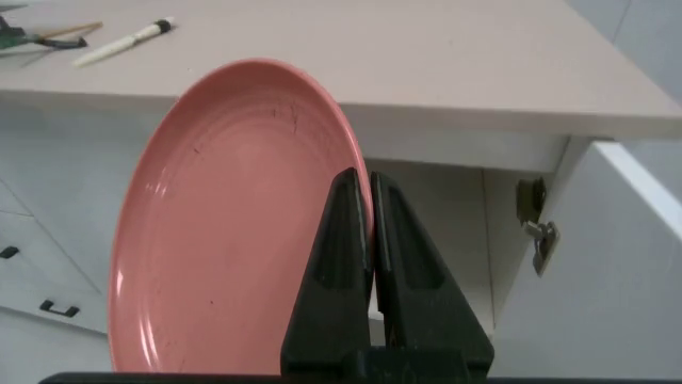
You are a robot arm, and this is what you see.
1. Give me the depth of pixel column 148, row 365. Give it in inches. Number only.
7.1
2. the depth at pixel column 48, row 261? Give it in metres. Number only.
0.672
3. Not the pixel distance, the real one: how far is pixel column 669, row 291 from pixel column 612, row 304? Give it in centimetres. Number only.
4.6
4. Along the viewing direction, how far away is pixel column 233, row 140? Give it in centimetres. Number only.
18.5
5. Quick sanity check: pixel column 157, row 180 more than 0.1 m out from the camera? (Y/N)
Y
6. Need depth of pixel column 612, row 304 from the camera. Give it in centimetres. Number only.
22.1
